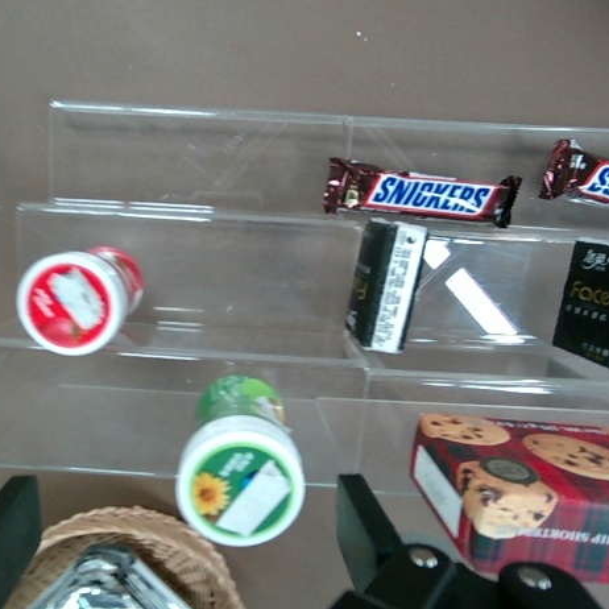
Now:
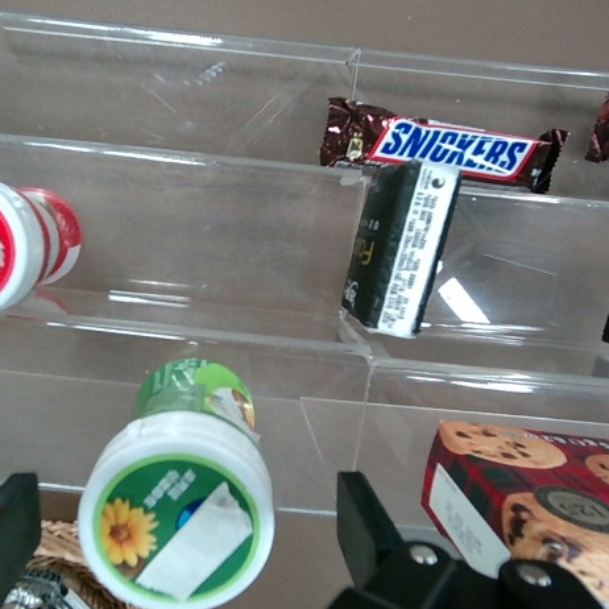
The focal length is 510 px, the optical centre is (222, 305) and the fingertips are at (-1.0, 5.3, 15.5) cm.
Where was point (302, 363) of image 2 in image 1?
[316, 374]
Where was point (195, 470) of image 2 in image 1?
[252, 452]
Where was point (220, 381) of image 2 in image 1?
[259, 392]
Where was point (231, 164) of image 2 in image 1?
[255, 221]
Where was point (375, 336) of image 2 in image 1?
[370, 353]
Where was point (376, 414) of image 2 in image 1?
[374, 408]
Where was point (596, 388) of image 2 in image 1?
[541, 384]
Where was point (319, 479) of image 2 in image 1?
[333, 460]
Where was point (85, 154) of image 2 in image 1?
[143, 220]
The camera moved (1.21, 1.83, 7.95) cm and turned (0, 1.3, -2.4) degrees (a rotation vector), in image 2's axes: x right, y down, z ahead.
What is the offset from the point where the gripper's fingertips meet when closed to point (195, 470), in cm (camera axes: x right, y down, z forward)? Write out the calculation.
Same point in image 1: (252, 452)
Lens distortion: small
With the camera's turn undone = (252, 452) rotated by (0, -1.3, 2.4) degrees = (234, 453)
Shift in x = 234 - 195 = 39 px
Pixels from centre = 234 - 222 = 12 px
Depth = (focal length * move right - pixels from centre * move ahead) / shift = (510 * 1.21 - 12 * 7.95) / 39 = (617.1 - 95.4) / 39 = 521.7 / 39 = 13.4 cm
Right of the camera = (x - centre x) * depth / focal length = (195 - 222) * 13.4 / 510 = -0.7 cm
Down from the camera = (y - centre y) * depth / focal length = (470 - 305) * 13.4 / 510 = 4.3 cm
Offset = (right, down, depth) - fingertips = (-0.7, 4.3, 13.4) - (-1.0, 5.3, 15.5) = (0.3, -1.0, -2.1) cm
Between the fingers? maybe
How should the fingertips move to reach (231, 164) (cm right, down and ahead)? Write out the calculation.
Same point in image 1: (255, 221)
Lens distortion: small
With the camera's turn undone = (255, 221) rotated by (0, -1.3, 2.4) degrees = (247, 222)
Shift in y = 222 - 164 = 58 px
Pixels from centre = 222 - 305 = -83 px
Depth = (focal length * move down - pixels from centre * move ahead) / shift = (510 * 1.83 - (-83) * 7.95) / 58 = (933.3 - (-659.85)) / 58 = 1593.15 / 58 = 27.5 cm
Right of the camera = (x - centre x) * depth / focal length = (231 - 222) * 27.5 / 510 = 0.5 cm
Down from the camera = (y - centre y) * depth / focal length = (164 - 305) * 27.5 / 510 = -7.6 cm
Offset = (right, down, depth) - fingertips = (0.5, -7.6, 27.5) - (-1.0, 5.3, 15.5) = (1.5, -12.9, 12.0) cm
Between the fingers? no
